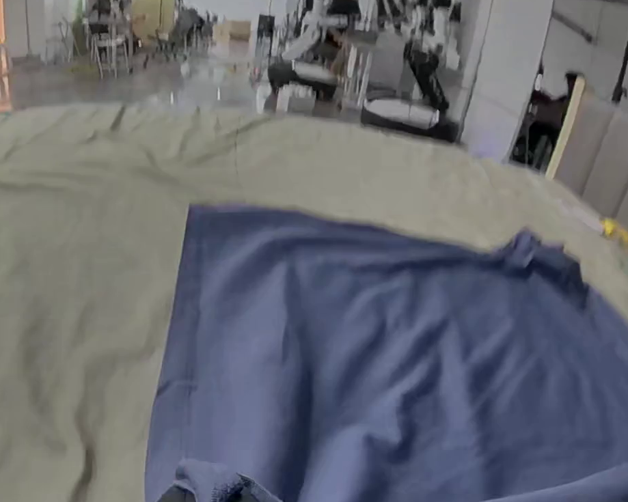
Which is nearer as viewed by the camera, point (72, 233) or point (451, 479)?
point (451, 479)

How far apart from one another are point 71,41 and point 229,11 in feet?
8.675

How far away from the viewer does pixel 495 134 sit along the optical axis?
2947 mm

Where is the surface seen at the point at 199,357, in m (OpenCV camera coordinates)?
(-0.083, 0.079, 0.271)

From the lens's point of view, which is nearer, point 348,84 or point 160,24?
point 348,84

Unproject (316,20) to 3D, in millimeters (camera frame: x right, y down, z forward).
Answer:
(162, -2319, 3582)

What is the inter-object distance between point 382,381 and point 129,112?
2.802 feet

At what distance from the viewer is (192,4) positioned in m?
5.558

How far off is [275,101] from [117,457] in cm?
374.5

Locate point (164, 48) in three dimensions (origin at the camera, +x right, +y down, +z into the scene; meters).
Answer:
(-2.251, -3.516, 5.747)

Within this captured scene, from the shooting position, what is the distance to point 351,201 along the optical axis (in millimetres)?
585

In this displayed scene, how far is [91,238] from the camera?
367mm

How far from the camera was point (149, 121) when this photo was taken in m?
0.784

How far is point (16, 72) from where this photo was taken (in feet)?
14.599

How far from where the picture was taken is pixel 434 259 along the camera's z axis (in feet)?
1.559

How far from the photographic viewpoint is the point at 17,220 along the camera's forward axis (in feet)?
1.210

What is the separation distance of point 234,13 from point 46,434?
6.991m

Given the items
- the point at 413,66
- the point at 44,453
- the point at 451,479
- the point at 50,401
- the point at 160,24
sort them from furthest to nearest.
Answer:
the point at 160,24 → the point at 413,66 → the point at 451,479 → the point at 50,401 → the point at 44,453

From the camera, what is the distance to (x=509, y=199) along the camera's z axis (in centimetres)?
85.1

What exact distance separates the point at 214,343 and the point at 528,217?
0.756 meters

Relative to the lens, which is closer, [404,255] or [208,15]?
[404,255]

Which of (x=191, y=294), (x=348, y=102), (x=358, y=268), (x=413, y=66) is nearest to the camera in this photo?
(x=191, y=294)

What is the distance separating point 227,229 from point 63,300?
7.43 inches
